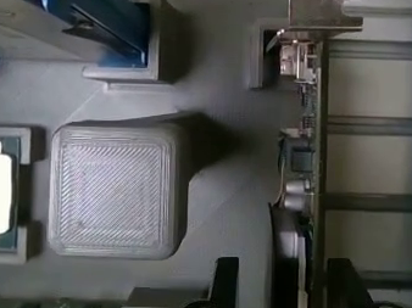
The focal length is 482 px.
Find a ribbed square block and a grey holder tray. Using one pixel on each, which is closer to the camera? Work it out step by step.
Ribbed square block: pixel (116, 185), depth ~ 10.1 cm
Grey holder tray: pixel (223, 106), depth ~ 24.3 cm
Comparison: 10.1 < 24.3
Closer to the camera: ribbed square block
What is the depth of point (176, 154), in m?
0.10
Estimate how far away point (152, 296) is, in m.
0.23
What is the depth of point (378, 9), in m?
0.25
